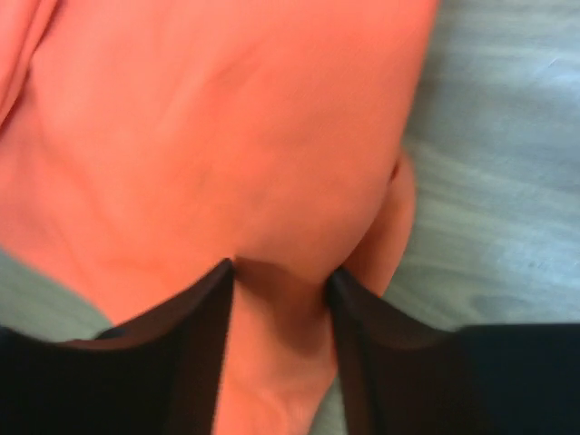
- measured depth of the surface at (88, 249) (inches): 8.6
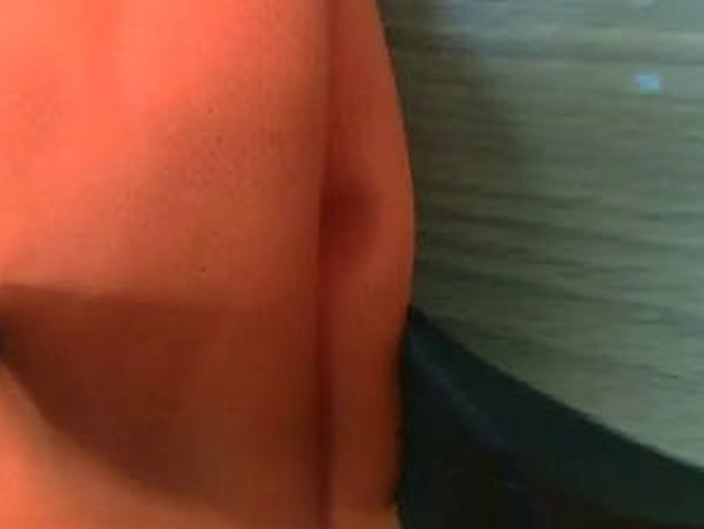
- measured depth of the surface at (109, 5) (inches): 4.8
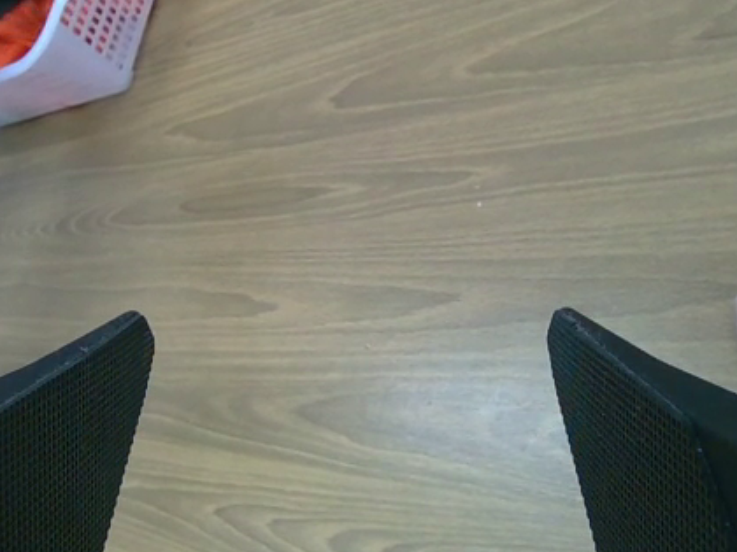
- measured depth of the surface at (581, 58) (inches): 14.6
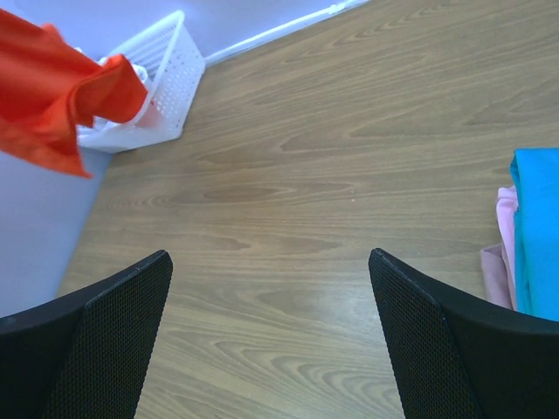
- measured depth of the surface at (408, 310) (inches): 4.1
